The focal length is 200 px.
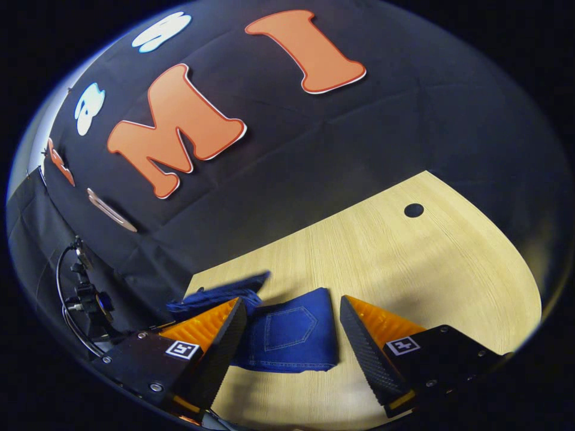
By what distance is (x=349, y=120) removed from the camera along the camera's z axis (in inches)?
14.47

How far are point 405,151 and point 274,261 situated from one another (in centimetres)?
53.8

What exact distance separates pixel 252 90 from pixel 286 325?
55.5 cm

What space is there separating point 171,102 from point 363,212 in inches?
24.00

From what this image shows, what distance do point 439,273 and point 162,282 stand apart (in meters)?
1.14

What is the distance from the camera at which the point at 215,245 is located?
66.8cm

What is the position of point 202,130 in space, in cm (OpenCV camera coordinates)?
(-19.4, -22.4, 36.8)

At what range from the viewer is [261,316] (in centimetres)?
37.9

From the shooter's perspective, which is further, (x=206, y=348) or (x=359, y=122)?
(x=359, y=122)

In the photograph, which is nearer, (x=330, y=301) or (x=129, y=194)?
(x=330, y=301)

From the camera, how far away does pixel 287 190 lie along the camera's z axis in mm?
504

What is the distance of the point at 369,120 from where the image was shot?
0.36 meters

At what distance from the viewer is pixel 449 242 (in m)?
0.28

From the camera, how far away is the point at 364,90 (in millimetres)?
310

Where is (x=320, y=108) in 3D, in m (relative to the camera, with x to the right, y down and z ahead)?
(0.071, -0.264, 0.348)

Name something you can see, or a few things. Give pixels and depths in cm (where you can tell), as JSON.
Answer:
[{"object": "folded jeans", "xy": [288, 335], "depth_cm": 30.0}, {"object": "cable", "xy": [60, 275]}, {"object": "booth wall", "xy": [411, 120], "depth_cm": 35.0}]

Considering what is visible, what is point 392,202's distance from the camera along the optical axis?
1.587 ft

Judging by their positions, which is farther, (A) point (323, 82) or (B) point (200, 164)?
(B) point (200, 164)
